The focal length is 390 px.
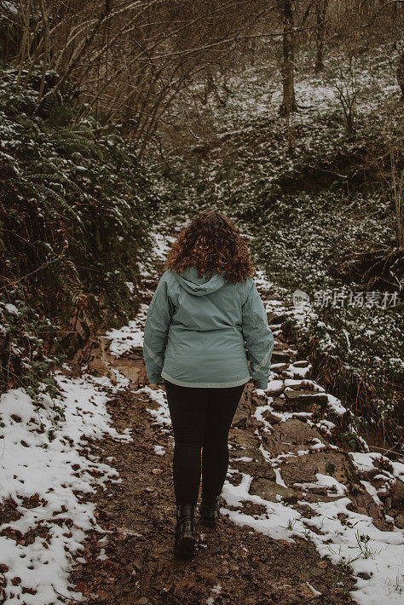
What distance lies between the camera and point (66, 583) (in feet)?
6.97

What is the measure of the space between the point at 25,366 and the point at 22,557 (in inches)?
64.3

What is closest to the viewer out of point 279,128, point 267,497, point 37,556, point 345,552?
point 37,556

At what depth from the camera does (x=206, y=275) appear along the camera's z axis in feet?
7.60

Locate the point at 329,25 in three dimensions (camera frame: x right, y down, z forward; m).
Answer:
(3.27, -7.12, 9.88)

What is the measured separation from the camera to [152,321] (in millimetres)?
2398

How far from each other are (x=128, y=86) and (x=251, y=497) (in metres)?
8.20

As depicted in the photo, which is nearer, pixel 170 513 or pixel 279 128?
pixel 170 513

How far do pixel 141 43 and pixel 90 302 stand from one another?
5786 millimetres

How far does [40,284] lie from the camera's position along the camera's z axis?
13.3 feet

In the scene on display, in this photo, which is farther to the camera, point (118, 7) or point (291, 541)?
point (118, 7)

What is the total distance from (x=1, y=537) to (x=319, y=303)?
5.74 meters

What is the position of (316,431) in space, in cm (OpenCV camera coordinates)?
(127, 144, 432)

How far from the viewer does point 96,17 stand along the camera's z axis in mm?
6810

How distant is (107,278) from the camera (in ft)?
18.6

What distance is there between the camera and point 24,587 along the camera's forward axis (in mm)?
1942

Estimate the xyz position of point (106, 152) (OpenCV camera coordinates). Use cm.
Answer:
(-180, -285, 729)

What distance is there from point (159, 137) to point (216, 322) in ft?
38.6

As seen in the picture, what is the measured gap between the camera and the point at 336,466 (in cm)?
384

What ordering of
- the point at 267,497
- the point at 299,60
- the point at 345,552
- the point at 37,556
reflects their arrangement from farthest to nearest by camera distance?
the point at 299,60 → the point at 267,497 → the point at 345,552 → the point at 37,556

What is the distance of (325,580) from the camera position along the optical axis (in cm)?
239

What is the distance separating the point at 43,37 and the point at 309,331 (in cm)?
610

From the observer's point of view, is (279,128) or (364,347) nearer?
(364,347)
